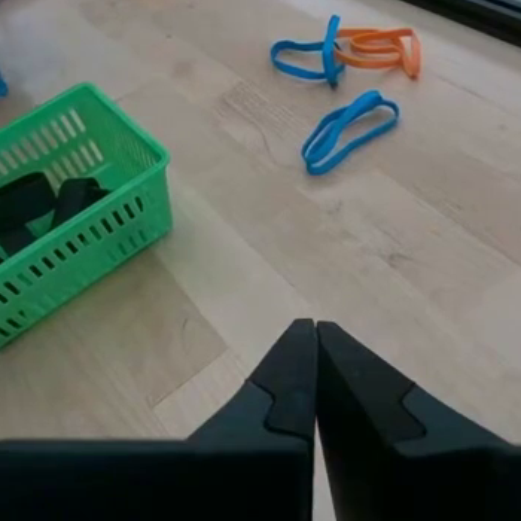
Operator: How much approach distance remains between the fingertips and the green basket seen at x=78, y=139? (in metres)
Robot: 0.231 m.
